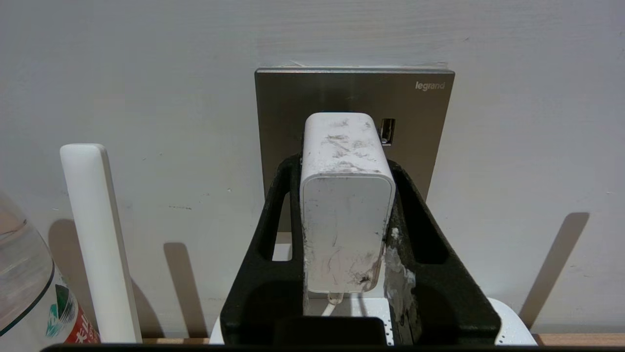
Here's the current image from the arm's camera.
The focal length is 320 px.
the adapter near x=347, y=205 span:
6.9 cm
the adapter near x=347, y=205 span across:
2.9 cm
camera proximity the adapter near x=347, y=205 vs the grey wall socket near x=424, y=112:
The adapter
